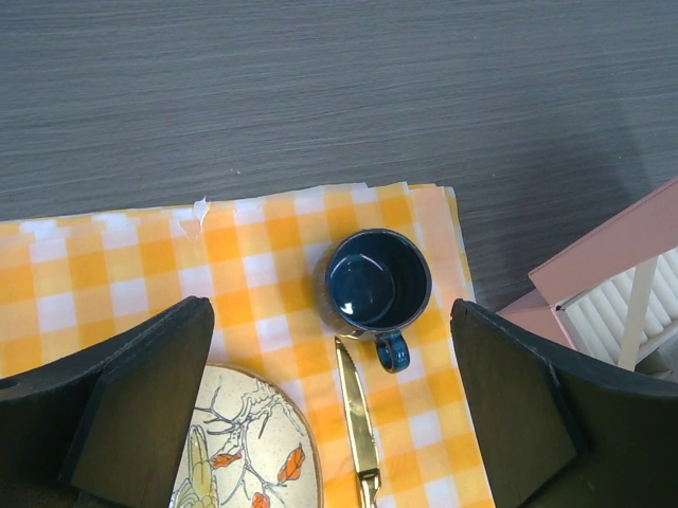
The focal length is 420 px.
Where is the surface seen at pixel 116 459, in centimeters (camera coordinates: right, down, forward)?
(-4.6, 4.2, 8.4)

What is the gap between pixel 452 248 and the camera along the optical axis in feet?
1.213

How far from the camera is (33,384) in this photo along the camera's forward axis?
2.76 inches

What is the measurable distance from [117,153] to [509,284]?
13.96 inches

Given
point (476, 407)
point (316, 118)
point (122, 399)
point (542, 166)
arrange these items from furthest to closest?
point (542, 166) > point (316, 118) > point (476, 407) > point (122, 399)

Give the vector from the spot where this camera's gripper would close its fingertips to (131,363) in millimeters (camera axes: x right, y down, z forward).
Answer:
(-42, 5, -59)

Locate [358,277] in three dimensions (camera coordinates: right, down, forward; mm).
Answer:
(15, 18, 345)

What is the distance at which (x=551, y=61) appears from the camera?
44.5 centimetres

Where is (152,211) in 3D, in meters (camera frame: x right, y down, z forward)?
(-0.149, -0.036, 0.328)

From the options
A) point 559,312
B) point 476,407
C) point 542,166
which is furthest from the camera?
point 542,166

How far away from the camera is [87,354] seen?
91 mm

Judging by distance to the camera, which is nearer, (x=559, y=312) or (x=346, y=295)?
(x=559, y=312)

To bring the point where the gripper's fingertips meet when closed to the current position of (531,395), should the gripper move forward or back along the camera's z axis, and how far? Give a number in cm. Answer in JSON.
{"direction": "back", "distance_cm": 6.0}

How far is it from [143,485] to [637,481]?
9.9 cm

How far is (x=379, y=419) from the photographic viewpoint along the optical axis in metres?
0.328

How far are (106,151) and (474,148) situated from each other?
326mm

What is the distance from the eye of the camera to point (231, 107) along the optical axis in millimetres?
362

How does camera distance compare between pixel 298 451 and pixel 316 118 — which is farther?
pixel 316 118

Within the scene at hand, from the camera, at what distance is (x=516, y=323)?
0.343 meters

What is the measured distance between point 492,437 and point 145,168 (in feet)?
1.061

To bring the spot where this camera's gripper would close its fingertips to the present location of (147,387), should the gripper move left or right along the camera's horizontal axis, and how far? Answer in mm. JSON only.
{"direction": "left", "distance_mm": 42}

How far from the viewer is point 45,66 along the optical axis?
0.338 meters

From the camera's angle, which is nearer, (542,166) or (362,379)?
(362,379)

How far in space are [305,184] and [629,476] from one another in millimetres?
321

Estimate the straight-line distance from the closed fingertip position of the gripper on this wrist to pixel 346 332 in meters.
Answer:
0.152

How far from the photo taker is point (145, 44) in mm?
359

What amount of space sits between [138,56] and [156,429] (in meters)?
0.357
